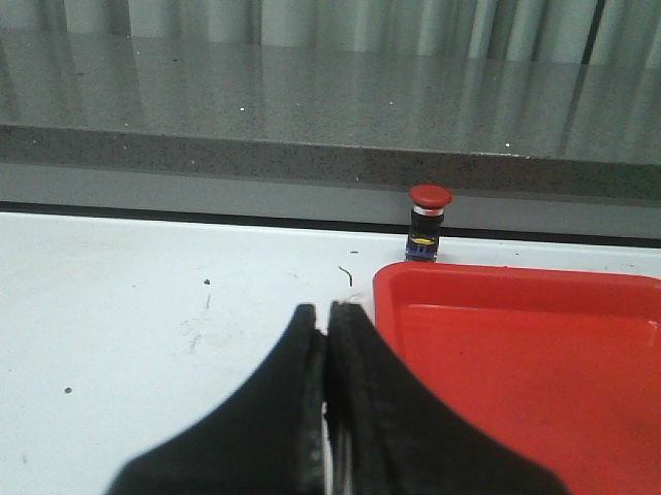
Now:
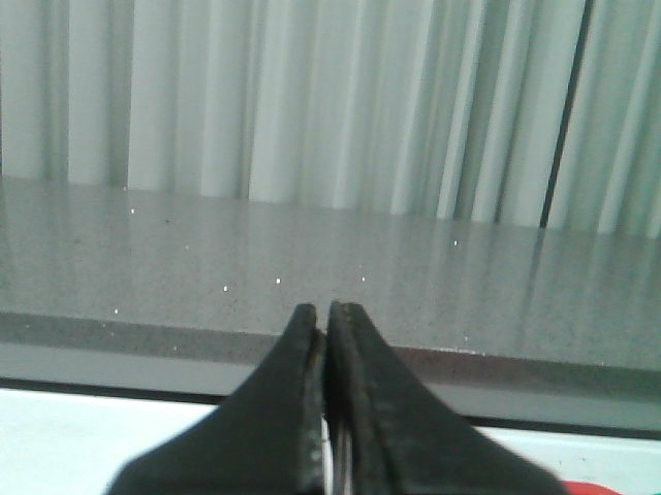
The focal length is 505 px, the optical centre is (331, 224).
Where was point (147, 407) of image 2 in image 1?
[170, 224]
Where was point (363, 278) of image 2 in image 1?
[390, 102]
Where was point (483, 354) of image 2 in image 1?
[527, 157]
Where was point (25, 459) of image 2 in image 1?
[48, 266]
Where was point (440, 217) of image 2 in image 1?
[472, 56]
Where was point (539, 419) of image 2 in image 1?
[582, 228]
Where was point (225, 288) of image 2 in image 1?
[242, 109]
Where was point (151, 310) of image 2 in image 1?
[164, 125]
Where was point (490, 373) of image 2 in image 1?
[533, 179]
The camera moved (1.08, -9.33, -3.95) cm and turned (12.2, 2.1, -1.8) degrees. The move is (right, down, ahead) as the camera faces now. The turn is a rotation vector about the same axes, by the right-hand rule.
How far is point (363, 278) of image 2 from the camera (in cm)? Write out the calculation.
Match in image 1: (390, 102)
Lens distortion: small
Without the rotation = (390, 102) rotated by (-12.2, -2.1, 1.8) degrees = (372, 214)
Shift in y = 214 − 278 = -64 px
Pixels from centre = 214 − 224 = -10 px
Depth = (focal length × move down − pixels from centre × move ahead) / shift = (505 × (-9.33) − (-10) × (-3.95)) / (-64) = (-4711.65 − 39.5) / (-64) = -4751.15 / (-64) = 74.2 cm
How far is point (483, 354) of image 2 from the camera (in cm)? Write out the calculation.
Match in image 1: (527, 157)
Lens distortion: small
Without the rotation = (527, 157) rotated by (-12.2, -2.1, 1.8) degrees = (505, 271)
Shift in y = 271 − 354 = -83 px
Pixels from centre = 271 − 224 = 47 px
Depth = (focal length × move down − pixels from centre × move ahead) / shift = (505 × (-9.33) − 47 × (-3.95)) / (-83) = (-4711.65 − (-185.65)) / (-83) = -4526 / (-83) = 54.5 cm
